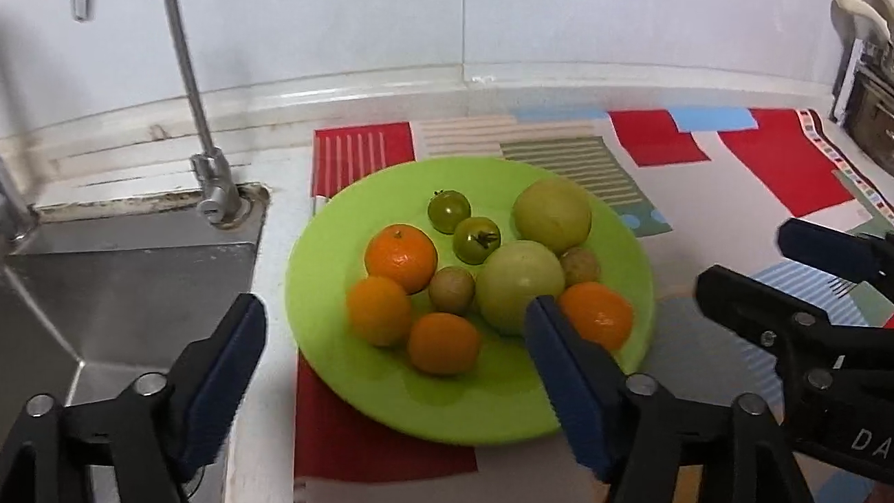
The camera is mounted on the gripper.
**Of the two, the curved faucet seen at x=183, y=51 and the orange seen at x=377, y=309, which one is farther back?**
The curved faucet lies farther out.

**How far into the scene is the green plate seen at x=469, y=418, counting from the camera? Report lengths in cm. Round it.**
Roughly 17 centimetres from the viewpoint.

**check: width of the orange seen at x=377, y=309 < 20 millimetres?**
nope

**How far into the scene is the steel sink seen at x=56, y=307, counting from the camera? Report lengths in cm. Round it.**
Depth: 26 centimetres.

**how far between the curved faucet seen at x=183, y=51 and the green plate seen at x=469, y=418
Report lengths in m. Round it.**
About 0.28 metres.

